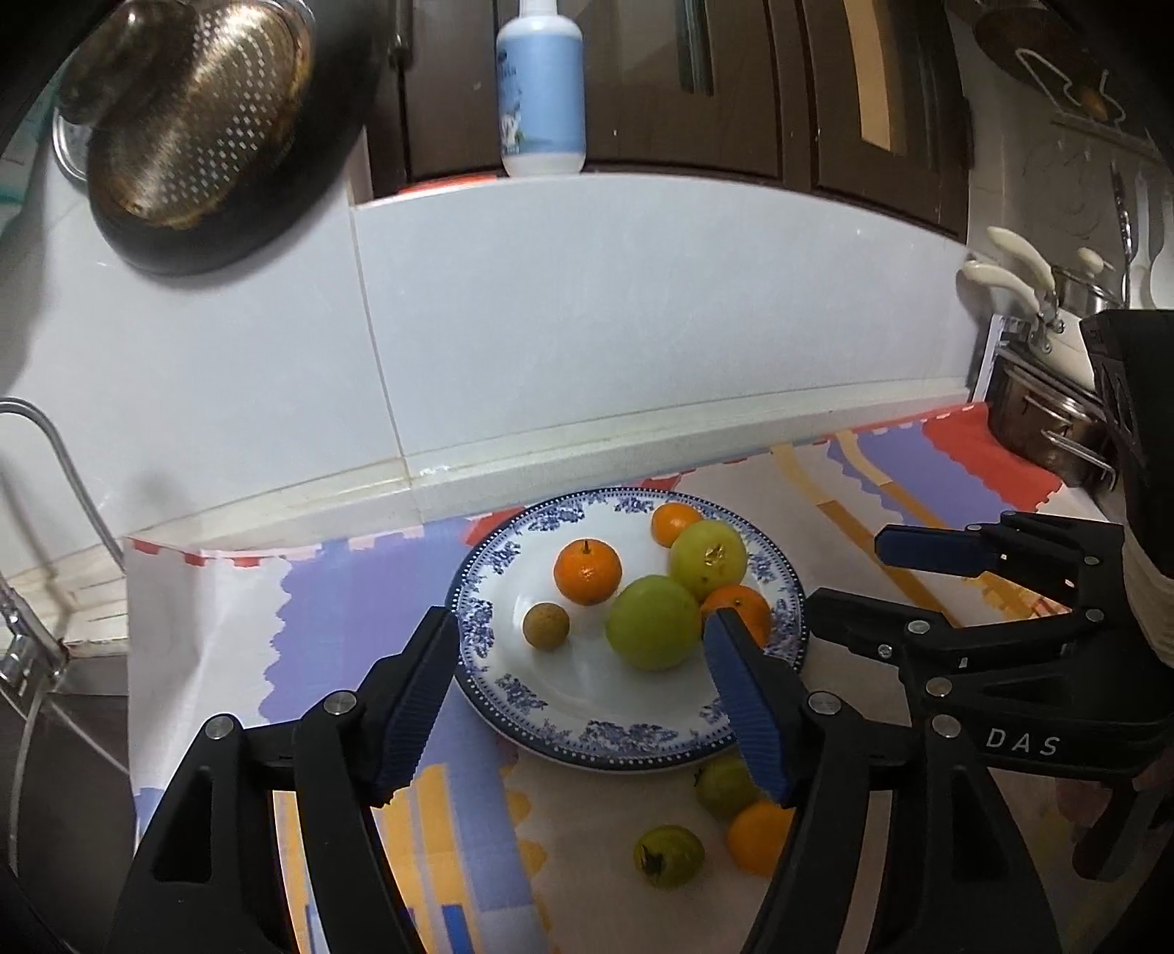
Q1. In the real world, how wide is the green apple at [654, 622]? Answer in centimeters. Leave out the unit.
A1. 4.8

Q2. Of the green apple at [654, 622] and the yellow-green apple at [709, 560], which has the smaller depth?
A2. green apple

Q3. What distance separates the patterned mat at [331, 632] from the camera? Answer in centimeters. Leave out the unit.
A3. 26.1

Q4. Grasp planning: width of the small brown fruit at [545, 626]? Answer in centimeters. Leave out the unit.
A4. 2.7

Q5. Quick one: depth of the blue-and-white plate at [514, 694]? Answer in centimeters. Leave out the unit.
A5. 21.7

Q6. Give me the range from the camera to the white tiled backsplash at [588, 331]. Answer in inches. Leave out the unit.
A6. 12.1

